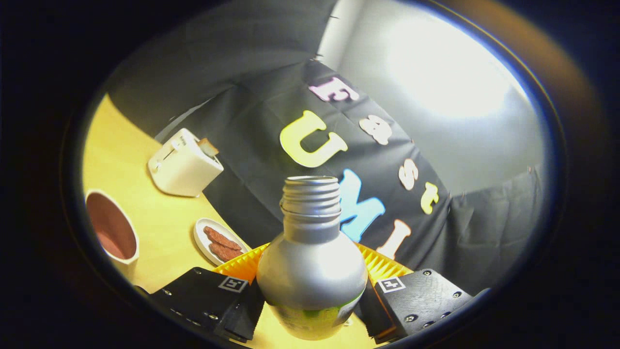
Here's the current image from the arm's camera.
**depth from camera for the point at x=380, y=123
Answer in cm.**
From the viewpoint of this photo, the point at x=380, y=123 is 98.6 cm away.

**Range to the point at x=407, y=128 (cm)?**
The estimated depth of the point at x=407, y=128 from the camera is 138.9 cm.

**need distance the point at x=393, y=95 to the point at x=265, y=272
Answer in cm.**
A straight line from the point at x=393, y=95 to the point at x=265, y=272 would be 205.3 cm long.

